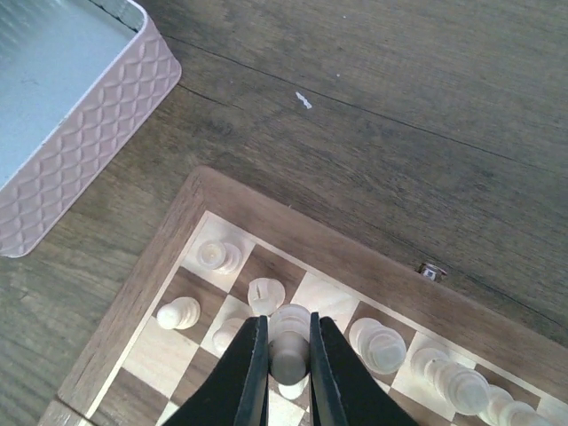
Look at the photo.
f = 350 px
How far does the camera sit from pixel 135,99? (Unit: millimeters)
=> 217 mm
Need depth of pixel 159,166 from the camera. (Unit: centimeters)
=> 22.8 cm
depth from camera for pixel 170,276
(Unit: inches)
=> 7.3 in
